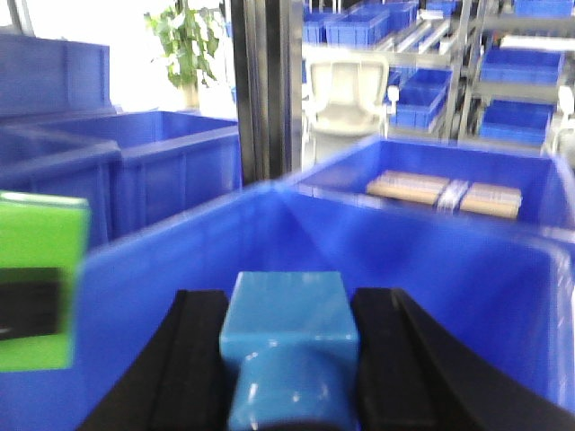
The point at 367,347 — depth (cm)? Round it.
The point at 367,347 sits about 9 cm away.
I'd like to know which is nearer the camera: the point at 196,338 or the point at 364,91.
The point at 196,338 is closer.
hey which is further back, the point at 97,65 or the point at 491,206
That's the point at 97,65.
Estimate the distance between the camera and the point at 234,20. Answer in cm. Round it.
Roughly 71 cm.
Work out how far the point at 449,198 is from the camera's viewpoint. Answer in cm. Round it.
Roughly 71 cm from the viewpoint.
Estimate the real-world distance between the point at 234,20 and the point at 97,65. Answer in cm. Round it.
Roughly 58 cm in a straight line.
